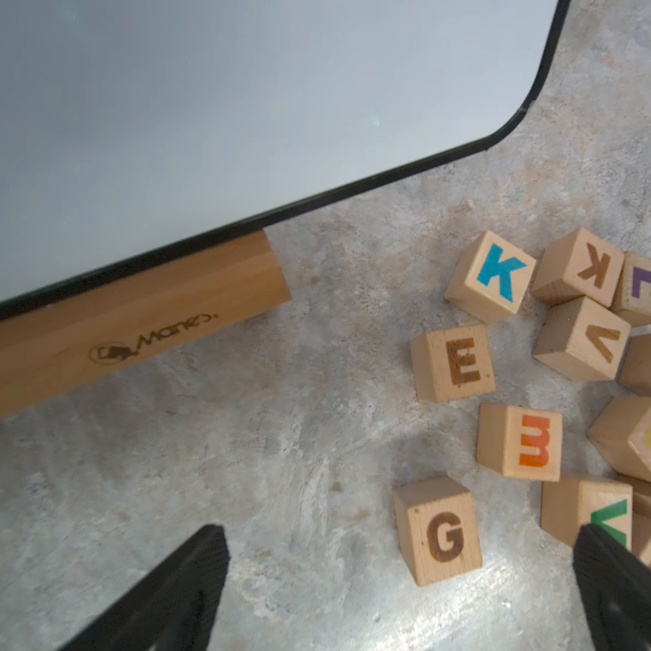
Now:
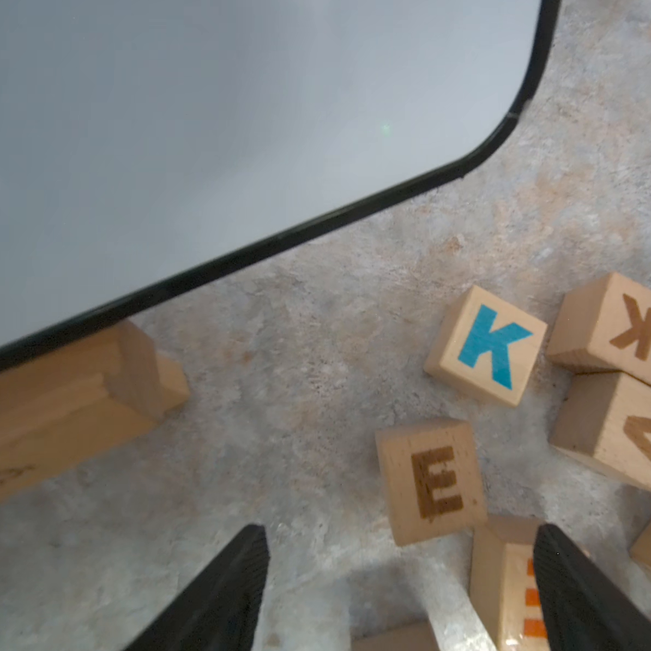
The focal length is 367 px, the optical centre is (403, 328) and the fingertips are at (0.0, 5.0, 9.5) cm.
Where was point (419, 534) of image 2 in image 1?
[451, 395]
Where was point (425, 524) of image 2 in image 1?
[455, 388]
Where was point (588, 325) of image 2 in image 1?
[563, 262]
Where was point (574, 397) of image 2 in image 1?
[550, 321]
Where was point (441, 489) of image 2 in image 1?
[465, 366]
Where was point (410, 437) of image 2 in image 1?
[445, 330]
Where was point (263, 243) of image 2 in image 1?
[361, 182]
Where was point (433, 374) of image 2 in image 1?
[451, 300]
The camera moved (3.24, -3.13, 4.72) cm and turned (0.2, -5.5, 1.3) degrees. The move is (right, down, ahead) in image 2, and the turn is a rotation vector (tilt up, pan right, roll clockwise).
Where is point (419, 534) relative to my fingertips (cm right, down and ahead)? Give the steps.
Same point in image 1: (451, 395)
Lens distortion: small
Corrected for the turn = (451, 395) rotated by (-0.2, 5.5, -1.3) degrees = (489, 396)
Shift in y = 396 - 534 = -138 px
Pixels from centre = 396 - 328 = 68 px
Depth = (focal length * move down - pixels from centre * move ahead) / shift = (367 * (-3.13) - 68 * 4.72) / (-138) = (-1148.71 - 320.96) / (-138) = -1469.67 / (-138) = 10.6 cm
Right of the camera ≈ 0.5 cm
Down from the camera ≈ 5.5 cm
From the fingertips = (right, down, depth) - fingertips = (0.5, 5.5, 10.6) - (0.0, 5.0, 9.5) = (0.5, 0.5, 1.1) cm
Is that point where the fingertips would close? maybe
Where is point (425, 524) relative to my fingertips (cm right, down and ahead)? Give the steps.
Same point in image 1: (455, 388)
Lens distortion: small
Corrected for the turn = (455, 388) rotated by (-0.2, 5.5, -1.3) degrees = (493, 389)
Shift in y = 389 - 524 = -135 px
Pixels from centre = 389 - 328 = 61 px
Depth = (focal length * move down - pixels from centre * move ahead) / shift = (367 * (-3.13) - 61 * 4.72) / (-135) = (-1148.71 - 287.92) / (-135) = -1436.63 / (-135) = 10.6 cm
Right of the camera ≈ 0.6 cm
Down from the camera ≈ 5.3 cm
From the fingertips = (right, down, depth) - fingertips = (0.6, 5.3, 10.6) - (0.0, 5.0, 9.5) = (0.6, 0.3, 1.1) cm
Is that point where the fingertips would close? maybe
